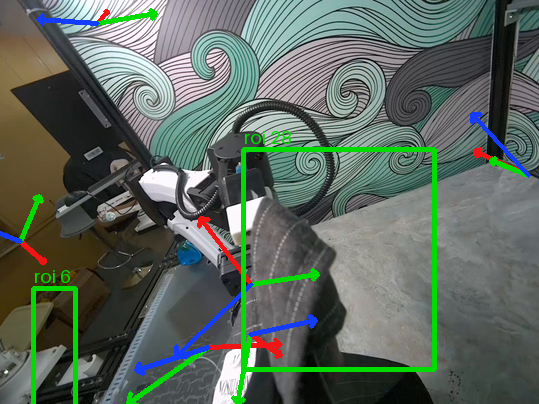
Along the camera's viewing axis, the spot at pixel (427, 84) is 61cm out.
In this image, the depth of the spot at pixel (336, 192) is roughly 80cm.
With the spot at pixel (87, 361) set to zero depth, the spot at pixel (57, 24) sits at -16cm.
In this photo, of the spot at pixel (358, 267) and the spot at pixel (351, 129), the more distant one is the spot at pixel (351, 129).
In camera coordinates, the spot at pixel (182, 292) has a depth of 83cm.
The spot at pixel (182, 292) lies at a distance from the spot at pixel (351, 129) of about 77cm.
